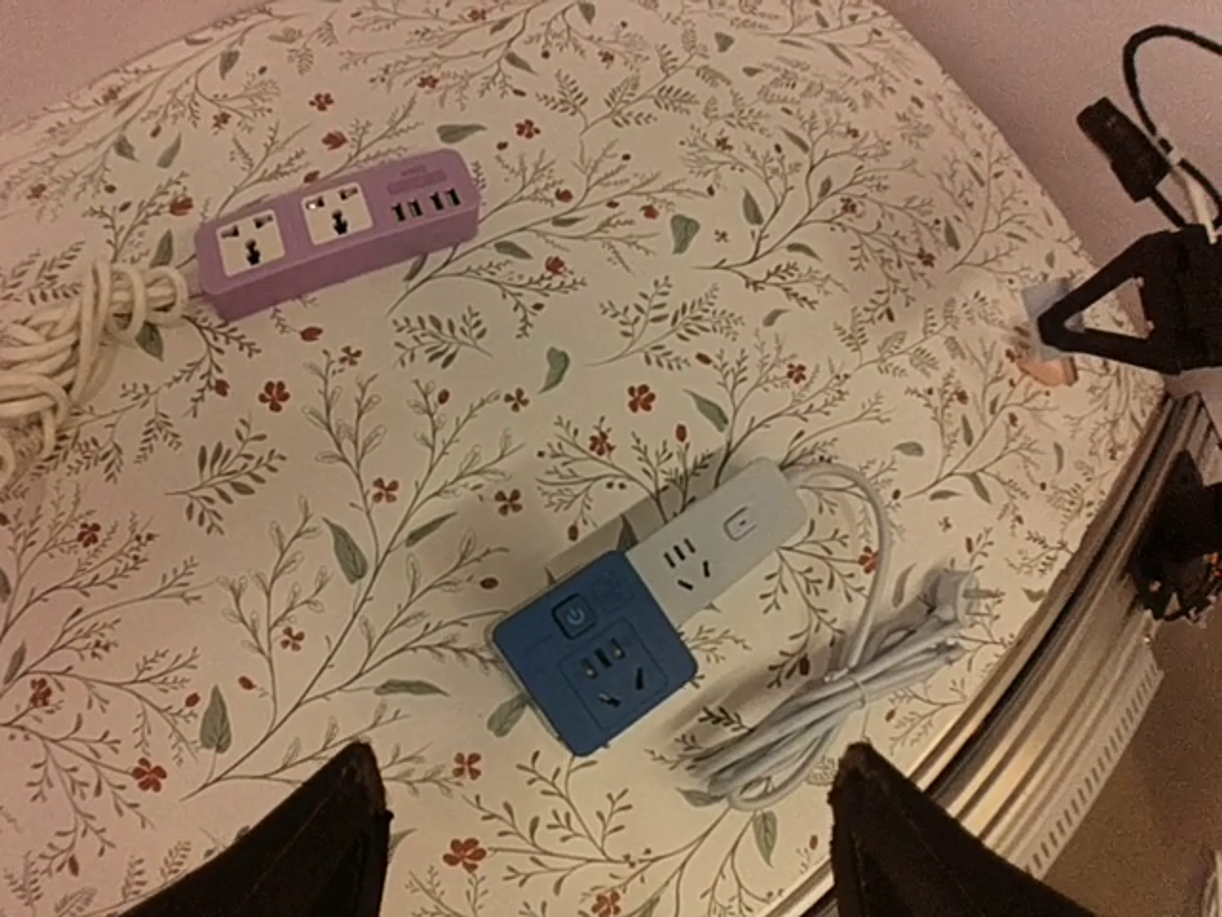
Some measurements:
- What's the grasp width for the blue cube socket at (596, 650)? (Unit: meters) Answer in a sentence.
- Edge to edge, the blue cube socket at (596, 650) spans 0.059 m.
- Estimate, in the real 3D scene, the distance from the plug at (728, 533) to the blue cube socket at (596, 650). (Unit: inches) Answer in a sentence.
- Measured in 3D, the distance from the plug at (728, 533) to the blue cube socket at (596, 650) is 4.4 in.
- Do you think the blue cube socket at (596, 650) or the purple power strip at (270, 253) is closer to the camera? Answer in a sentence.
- Comparing the blue cube socket at (596, 650) and the purple power strip at (270, 253), the smaller distance from the camera belongs to the blue cube socket.
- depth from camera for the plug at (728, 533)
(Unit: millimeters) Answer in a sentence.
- The z-distance from the camera to the plug at (728, 533) is 317 mm.
